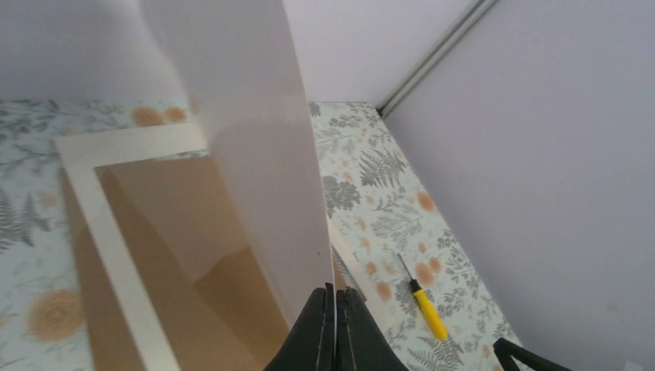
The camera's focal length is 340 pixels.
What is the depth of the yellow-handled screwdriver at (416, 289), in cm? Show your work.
True span ~ 14.9 cm
Endpoints: (397, 254), (444, 339)
Apparent span = sqrt((444 - 397)**2 + (339 - 254)**2) = 97 px
Distance from the camera = focal length * true span / apparent span = 340 * 14.9 / 97 = 52.2 cm
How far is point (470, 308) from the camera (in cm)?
60.0
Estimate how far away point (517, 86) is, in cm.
60.4
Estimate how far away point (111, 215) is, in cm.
37.2
